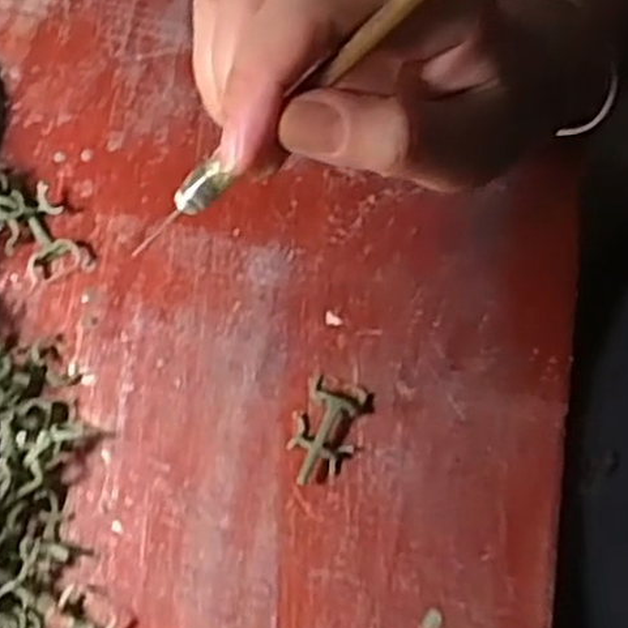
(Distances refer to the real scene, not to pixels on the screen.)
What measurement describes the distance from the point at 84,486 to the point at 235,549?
60 mm

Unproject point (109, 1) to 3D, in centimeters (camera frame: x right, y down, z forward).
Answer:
(-9.0, -13.7, 38.8)

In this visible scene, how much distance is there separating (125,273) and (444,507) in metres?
0.15

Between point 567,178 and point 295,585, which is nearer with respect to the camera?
point 295,585

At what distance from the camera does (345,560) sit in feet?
1.15

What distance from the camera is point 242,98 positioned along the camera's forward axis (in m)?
0.23

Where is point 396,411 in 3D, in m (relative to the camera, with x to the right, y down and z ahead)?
(0.031, 0.036, 0.364)

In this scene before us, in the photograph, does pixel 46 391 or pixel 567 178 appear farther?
pixel 567 178

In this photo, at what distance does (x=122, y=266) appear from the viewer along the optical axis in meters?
0.36

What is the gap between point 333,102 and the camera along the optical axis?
230mm

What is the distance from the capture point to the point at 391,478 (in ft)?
1.17

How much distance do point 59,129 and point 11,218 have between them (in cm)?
4.8

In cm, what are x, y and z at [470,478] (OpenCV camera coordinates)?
(5.8, 6.0, 36.4)

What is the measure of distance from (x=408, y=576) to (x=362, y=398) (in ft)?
0.21

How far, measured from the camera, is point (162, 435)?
0.35 metres

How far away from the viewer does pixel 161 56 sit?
38.7 centimetres

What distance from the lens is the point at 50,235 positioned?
359 millimetres

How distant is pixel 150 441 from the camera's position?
13.68 inches

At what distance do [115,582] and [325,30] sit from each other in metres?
0.21

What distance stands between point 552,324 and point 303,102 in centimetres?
18.8
